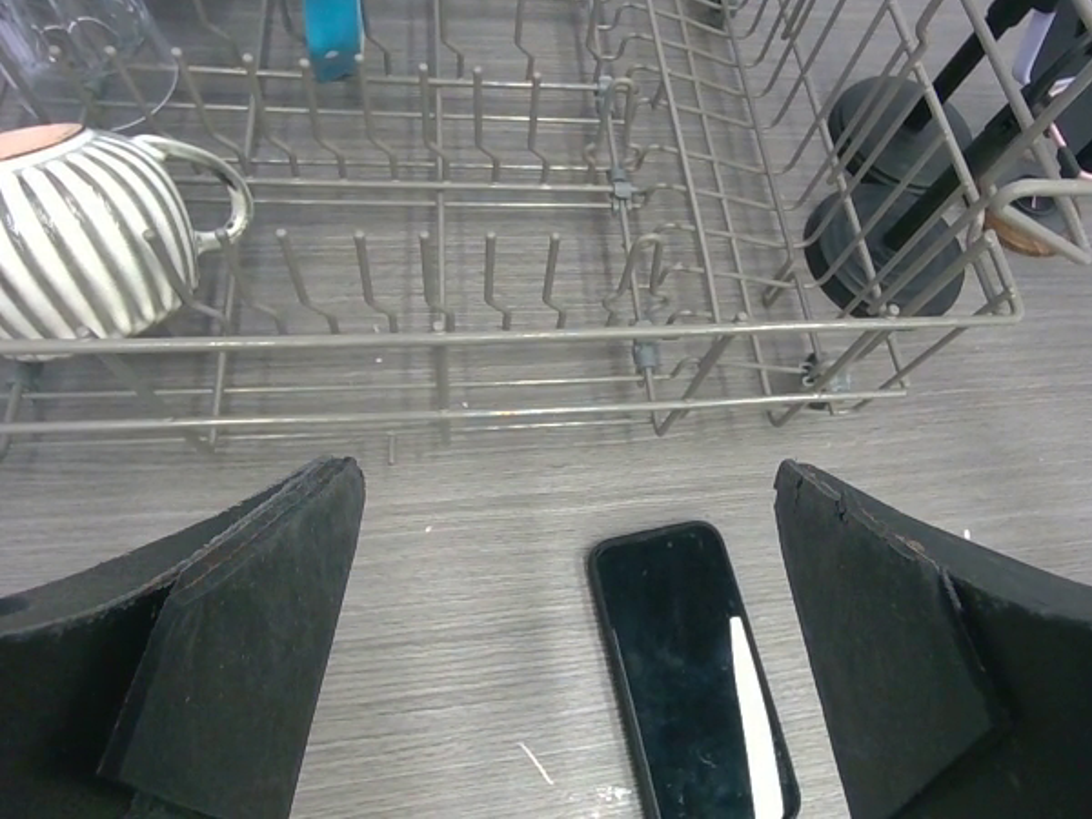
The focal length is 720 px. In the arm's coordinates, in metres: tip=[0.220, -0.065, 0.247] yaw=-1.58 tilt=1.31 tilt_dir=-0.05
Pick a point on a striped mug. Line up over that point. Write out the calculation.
Striped mug: pixel (82, 246)
Going straight down, the gripper lands at: (502, 616)
Gap right in the image ≈ -0.173 m
Gap up in the image ≈ 0.118 m
Image right, in the arm's axes = (cos(yaw), sin(yaw)) = (cos(-1.58), sin(-1.58)) = (-0.009, -1.000)
Image up, in the arm's axes = (-sin(yaw), cos(yaw)) = (1.000, -0.009)
Move = gap right * image right + gap up * image up = -0.173 * (-0.009, -1.000) + 0.118 * (1.000, -0.009) = (0.120, 0.172) m
Goal = tip + move = (0.220, -0.065) + (0.120, 0.172) = (0.340, 0.107) m
Length of the move = sqrt(0.120^2 + 0.172^2) = 0.210 m
Lined up before the move (within 0.02 m)? 0.210 >= 0.02, so no
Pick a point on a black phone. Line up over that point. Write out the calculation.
Black phone: pixel (692, 676)
Going straight down, the gripper lands at: (502, 616)
Gap right in the image ≈ 0.094 m
Gap up in the image ≈ -0.028 m
Image right, in the arm's axes = (cos(yaw), sin(yaw)) = (cos(-1.58), sin(-1.58)) = (-0.009, -1.000)
Image up, in the arm's axes = (-sin(yaw), cos(yaw)) = (1.000, -0.009)
Move = gap right * image right + gap up * image up = 0.094 * (-0.009, -1.000) + (-0.028) * (1.000, -0.009) = (-0.029, -0.094) m
Goal = tip + move = (0.220, -0.065) + (-0.029, -0.094) = (0.191, -0.159) m
Length of the move = sqrt((-0.029)^2 + (-0.094)^2) = 0.098 m
Lined up before the move (within 0.02 m)? 0.098 >= 0.02, so no
